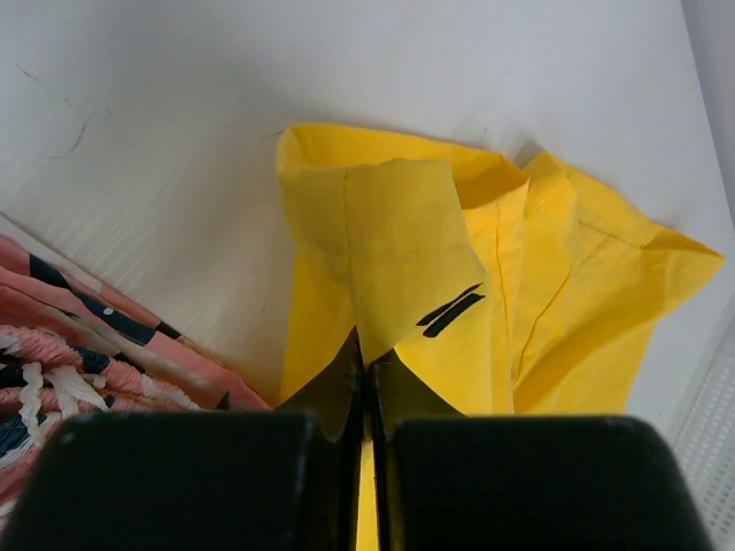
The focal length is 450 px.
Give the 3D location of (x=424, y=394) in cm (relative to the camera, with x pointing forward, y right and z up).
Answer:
(9.1, 1.1, -2.4)

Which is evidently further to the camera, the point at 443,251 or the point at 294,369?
the point at 294,369

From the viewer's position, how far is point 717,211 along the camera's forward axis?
1.666ft

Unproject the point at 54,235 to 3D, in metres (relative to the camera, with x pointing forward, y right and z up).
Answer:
(0.202, -0.140, 0.016)

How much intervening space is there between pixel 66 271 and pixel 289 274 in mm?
108

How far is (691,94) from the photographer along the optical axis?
0.42 m

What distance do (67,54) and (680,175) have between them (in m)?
0.50

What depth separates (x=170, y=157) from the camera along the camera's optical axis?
0.22m

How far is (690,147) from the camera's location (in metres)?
0.44

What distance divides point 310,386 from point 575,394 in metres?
0.38

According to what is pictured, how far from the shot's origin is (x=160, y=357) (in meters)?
0.23

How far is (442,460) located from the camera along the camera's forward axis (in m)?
0.04

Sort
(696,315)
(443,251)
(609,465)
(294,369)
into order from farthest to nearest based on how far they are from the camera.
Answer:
1. (696,315)
2. (294,369)
3. (443,251)
4. (609,465)

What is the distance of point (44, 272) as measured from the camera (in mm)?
197

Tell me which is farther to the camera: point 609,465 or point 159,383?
point 159,383

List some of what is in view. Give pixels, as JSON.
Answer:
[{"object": "small dark logo", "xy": [450, 311]}]

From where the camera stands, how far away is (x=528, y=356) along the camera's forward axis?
0.38 m
